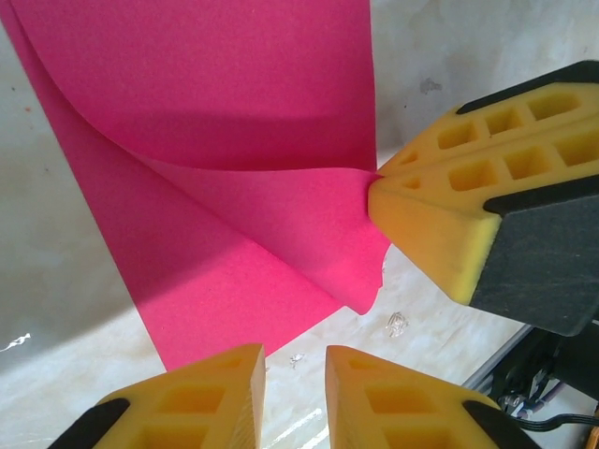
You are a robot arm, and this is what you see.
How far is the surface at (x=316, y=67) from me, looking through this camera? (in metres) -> 0.116
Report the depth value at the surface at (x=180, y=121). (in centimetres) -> 9.7
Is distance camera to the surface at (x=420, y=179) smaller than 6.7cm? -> no
